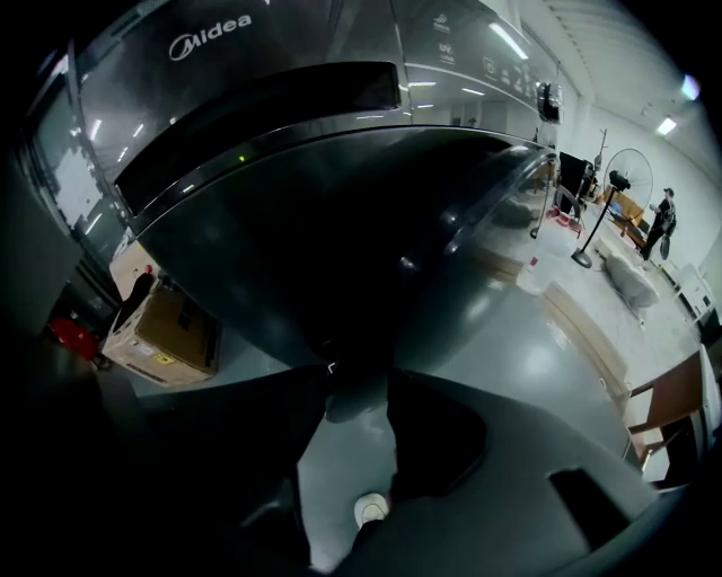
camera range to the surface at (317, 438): 49.5cm
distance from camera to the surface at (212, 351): 71.3cm
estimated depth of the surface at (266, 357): 72.6cm
